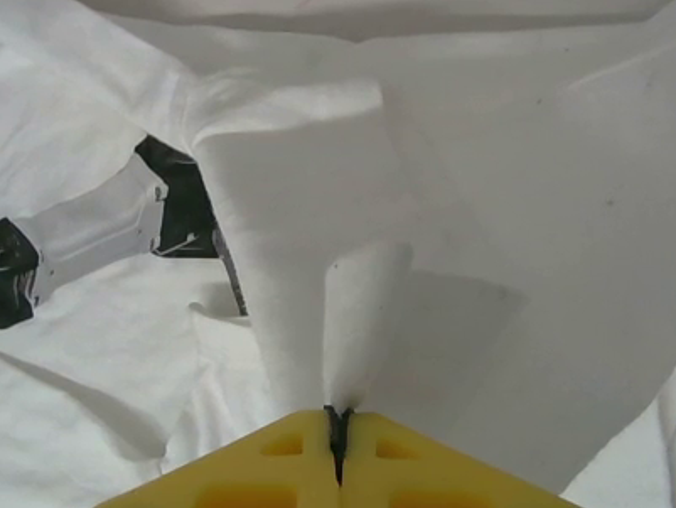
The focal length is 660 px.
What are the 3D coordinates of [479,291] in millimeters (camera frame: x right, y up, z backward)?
(48, -12, -227)

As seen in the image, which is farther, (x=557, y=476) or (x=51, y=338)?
(x=51, y=338)

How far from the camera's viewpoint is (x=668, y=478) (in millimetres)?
214

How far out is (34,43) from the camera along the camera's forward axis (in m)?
0.297

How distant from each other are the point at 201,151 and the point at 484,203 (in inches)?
4.29

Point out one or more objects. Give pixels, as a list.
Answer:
- white t-shirt (304, 245)

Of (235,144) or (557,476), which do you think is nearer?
(557,476)

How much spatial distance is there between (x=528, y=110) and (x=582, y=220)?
0.138 feet

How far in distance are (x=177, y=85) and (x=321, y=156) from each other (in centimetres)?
7.4

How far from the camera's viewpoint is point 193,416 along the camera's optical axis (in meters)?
0.293

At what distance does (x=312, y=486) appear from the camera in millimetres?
71

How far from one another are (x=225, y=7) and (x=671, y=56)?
178mm

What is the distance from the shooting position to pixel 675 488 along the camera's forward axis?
21.3 cm

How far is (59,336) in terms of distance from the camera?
1.073ft

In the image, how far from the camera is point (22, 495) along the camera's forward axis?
13.46 inches

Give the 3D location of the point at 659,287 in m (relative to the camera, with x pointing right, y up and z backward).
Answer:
(0.103, -0.011, -0.212)

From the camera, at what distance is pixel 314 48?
0.862 feet

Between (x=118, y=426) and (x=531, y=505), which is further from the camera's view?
(x=118, y=426)
